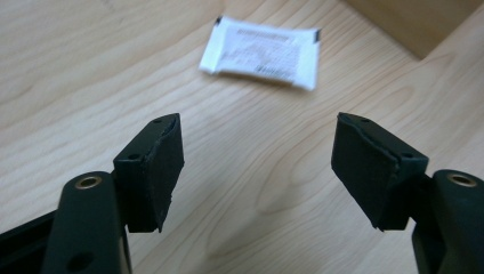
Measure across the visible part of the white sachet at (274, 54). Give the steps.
Actual size: about 6.8 cm
Opposite edges: (207, 45), (318, 60)
Size in pixels = sqrt((318 - 207)^2 + (60 - 45)^2) = 112 px
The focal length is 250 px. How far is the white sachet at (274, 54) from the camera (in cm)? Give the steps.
Distance from the camera = focal length * actual size / size in pixels = 250 * 6.8 / 112 = 15.2 cm
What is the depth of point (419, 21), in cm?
15.1
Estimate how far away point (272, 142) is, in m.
0.13
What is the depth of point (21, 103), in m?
0.13
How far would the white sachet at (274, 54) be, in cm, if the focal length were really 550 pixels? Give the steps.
Distance from the camera = focal length * actual size / size in pixels = 550 * 6.8 / 112 = 33.4 cm
